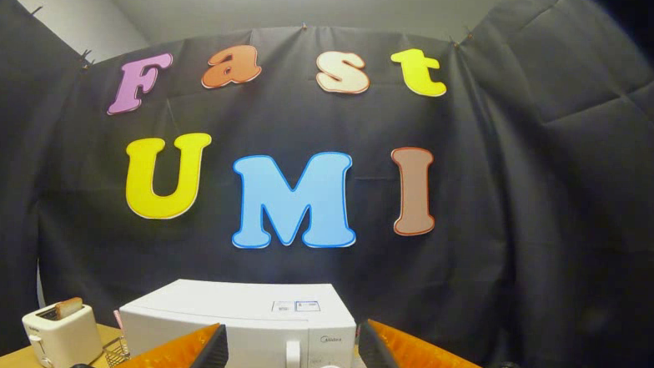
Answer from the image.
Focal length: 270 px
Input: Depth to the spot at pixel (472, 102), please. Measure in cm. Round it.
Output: About 88 cm
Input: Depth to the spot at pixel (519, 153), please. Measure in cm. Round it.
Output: About 69 cm
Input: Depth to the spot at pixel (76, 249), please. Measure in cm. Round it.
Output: About 61 cm
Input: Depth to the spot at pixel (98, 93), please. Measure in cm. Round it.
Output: About 79 cm
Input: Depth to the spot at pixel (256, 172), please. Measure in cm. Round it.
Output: About 78 cm
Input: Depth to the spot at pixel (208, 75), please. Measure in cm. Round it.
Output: About 87 cm
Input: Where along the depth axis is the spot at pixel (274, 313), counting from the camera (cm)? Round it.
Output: About 38 cm
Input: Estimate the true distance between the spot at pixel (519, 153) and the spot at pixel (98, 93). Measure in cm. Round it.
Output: About 157 cm
